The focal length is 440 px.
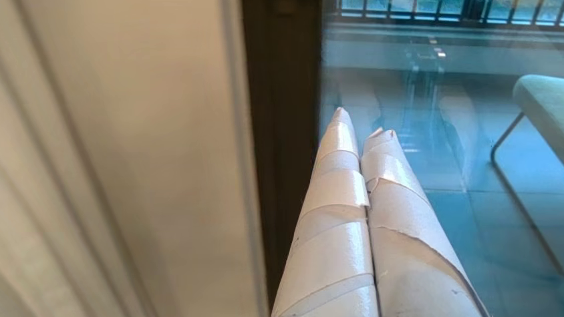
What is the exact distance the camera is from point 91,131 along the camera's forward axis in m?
0.582

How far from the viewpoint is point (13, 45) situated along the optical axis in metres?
0.424

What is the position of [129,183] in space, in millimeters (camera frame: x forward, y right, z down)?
(643, -216, 38)

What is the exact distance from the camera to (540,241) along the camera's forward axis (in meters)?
0.853

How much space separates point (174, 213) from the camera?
0.681m

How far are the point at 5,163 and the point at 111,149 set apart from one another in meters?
0.163

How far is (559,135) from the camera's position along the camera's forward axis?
26.67 inches

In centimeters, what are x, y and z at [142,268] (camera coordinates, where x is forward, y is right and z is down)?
(77.4, -24.2, 19.5)

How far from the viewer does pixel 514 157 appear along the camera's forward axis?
2.377 feet

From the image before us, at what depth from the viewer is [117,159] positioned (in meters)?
0.612

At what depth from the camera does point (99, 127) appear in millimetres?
579

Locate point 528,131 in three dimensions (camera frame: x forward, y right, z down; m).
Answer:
(0.685, 0.413, -0.046)

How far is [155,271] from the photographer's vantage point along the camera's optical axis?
783mm

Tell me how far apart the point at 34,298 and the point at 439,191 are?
652mm
